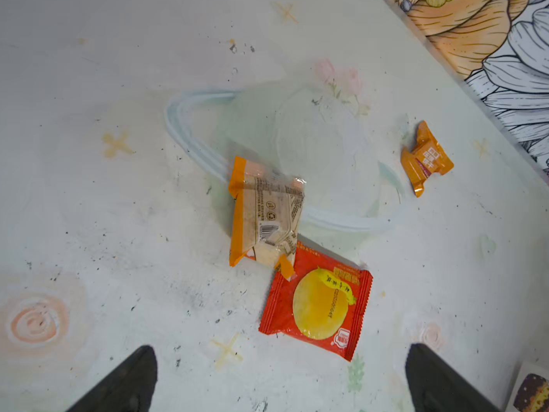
Input: With image rows numbered from the top starting at zero, is the row number of the tiny orange packet located at (429, 160) smaller than that of the red-orange packet located at (315, 309)?
[A] no
[B] yes
Output: [B] yes
Input: If the photo were cut vertically halfway between the tiny orange packet located at (429, 160) and the red-orange packet located at (315, 309), would the red-orange packet located at (315, 309) be on the left or right piece?
[A] left
[B] right
Output: [A] left
Input: Rotate the picture 90 degrees clockwise. Does the red-orange packet located at (315, 309) end up above or below the tiny orange packet located at (429, 160)?
[A] below
[B] above
Output: [B] above
